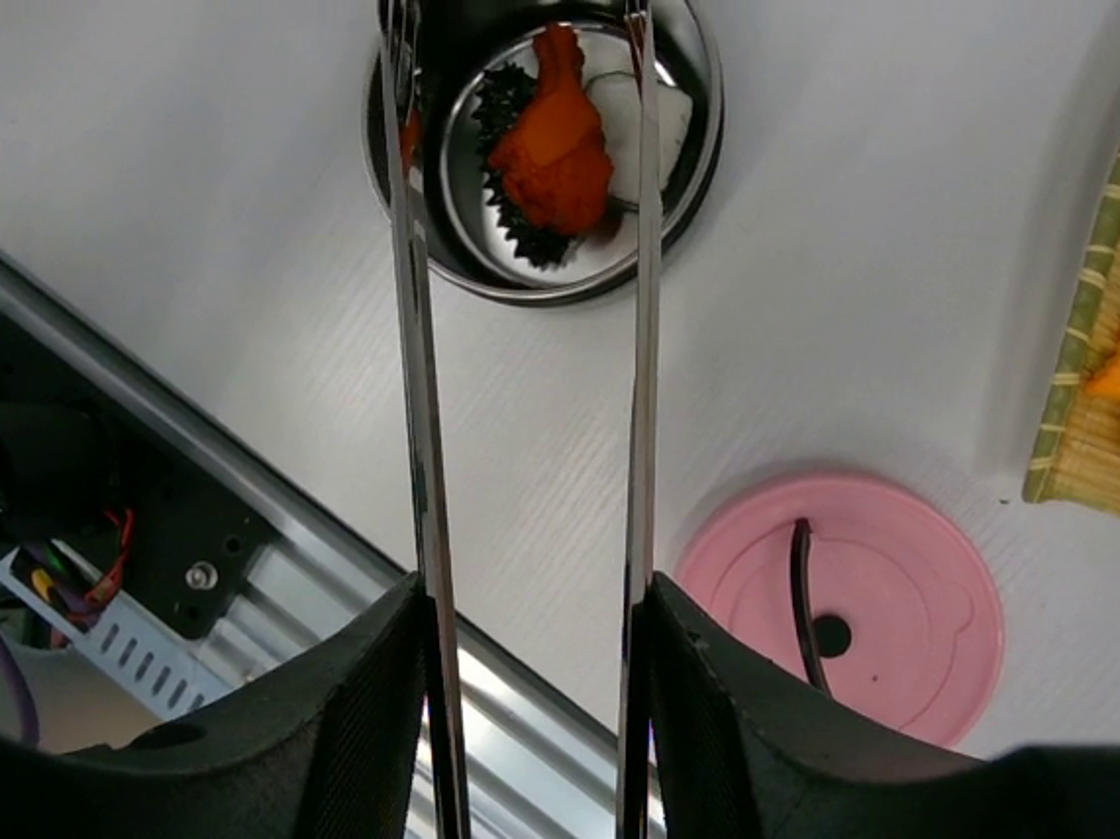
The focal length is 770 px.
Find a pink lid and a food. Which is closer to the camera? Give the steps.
Pink lid: pixel (899, 579), depth ≈ 28.3 cm
Food: pixel (550, 157), depth ≈ 25.0 cm
Comparison: 25.0 < 28.3
Answer: food
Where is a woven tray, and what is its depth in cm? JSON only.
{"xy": [1083, 465], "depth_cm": 25.5}
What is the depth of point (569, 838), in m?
0.342
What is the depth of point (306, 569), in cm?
35.1
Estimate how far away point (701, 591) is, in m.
0.297
